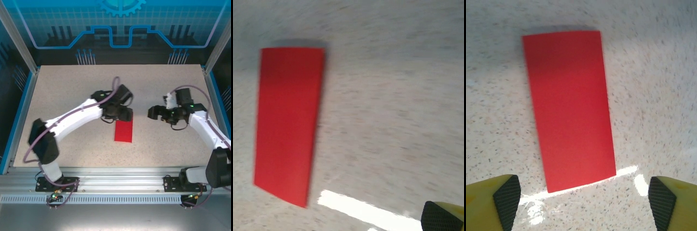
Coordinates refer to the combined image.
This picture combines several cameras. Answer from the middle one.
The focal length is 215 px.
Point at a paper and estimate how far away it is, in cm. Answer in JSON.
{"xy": [288, 123], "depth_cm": 27.5}
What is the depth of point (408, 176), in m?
0.196
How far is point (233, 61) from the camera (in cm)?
34.5
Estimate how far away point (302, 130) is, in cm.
26.4
